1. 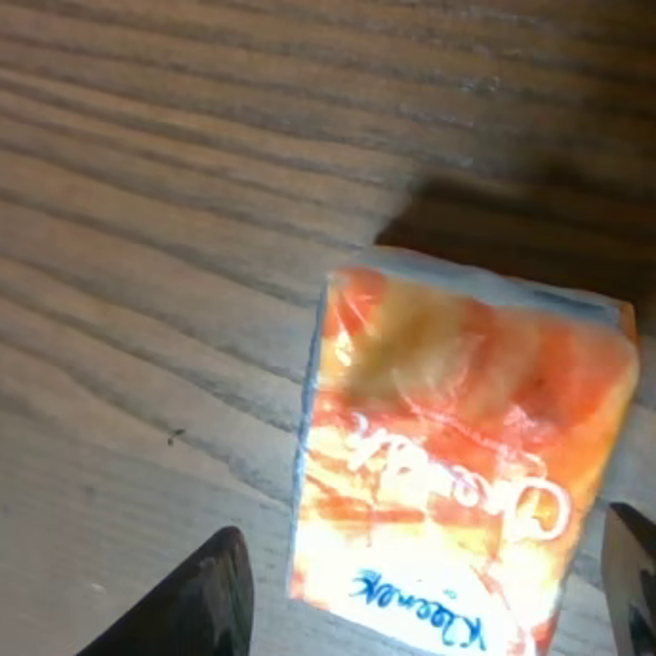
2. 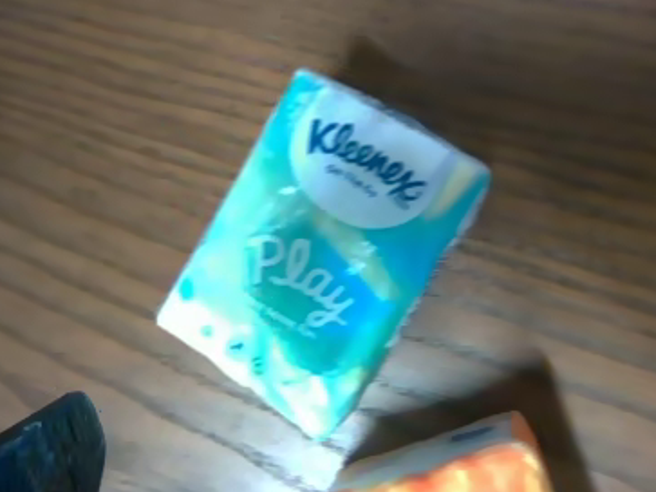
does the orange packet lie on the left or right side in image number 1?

Right

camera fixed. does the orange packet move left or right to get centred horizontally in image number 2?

Left

